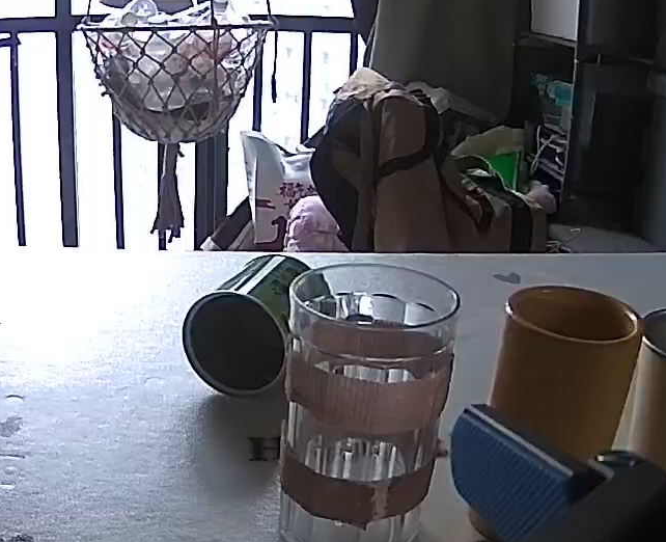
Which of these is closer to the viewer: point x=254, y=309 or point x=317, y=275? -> Point x=317, y=275
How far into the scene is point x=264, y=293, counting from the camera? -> 47.4 cm
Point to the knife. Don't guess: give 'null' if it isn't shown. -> null
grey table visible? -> Yes
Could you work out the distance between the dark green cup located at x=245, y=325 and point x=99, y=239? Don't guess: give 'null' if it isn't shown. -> 179.5 cm
